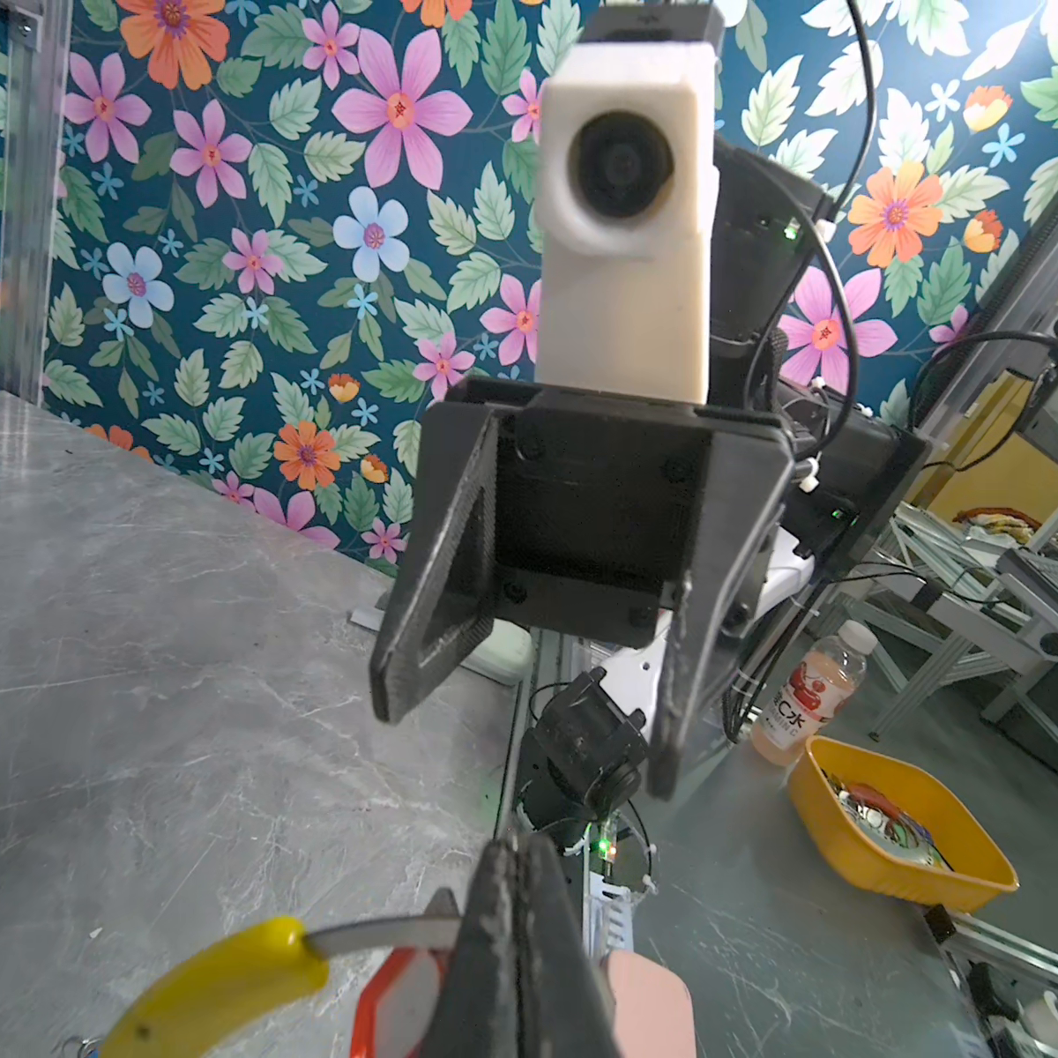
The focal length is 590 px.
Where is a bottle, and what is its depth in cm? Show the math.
Pixel: (830, 674)
Opposite edges: (762, 754), (867, 628)
Span in the image = √((867 − 762)² + (754 − 628)²) = 164 px
Physical span ≈ 19.7 cm
Depth = focal length × physical span ÷ span in the image = 590 × 19.7 ÷ 164 = 70.9 cm
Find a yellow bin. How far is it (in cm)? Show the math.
Pixel: (982, 875)
Opposite edges: (791, 794), (1013, 868)
Span in the image = √((1013 − 791)² + (868 − 794)²) = 234 px
Physical span ≈ 26.2 cm
Depth = focal length × physical span ÷ span in the image = 590 × 26.2 ÷ 234 = 66.1 cm
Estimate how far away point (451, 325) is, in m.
0.70
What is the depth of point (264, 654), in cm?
56.4
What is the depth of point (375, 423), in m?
0.75
